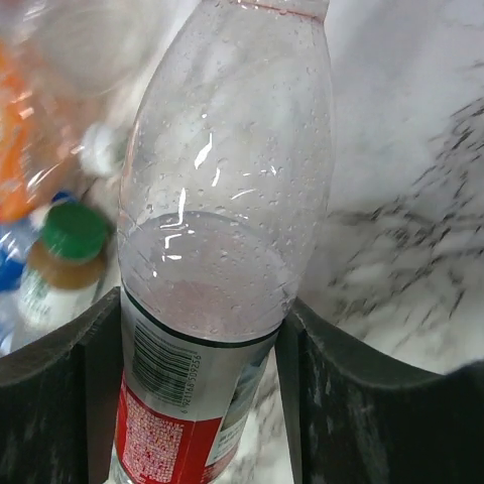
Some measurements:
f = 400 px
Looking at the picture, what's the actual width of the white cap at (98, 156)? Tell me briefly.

About 2.2 centimeters, judging by the image.

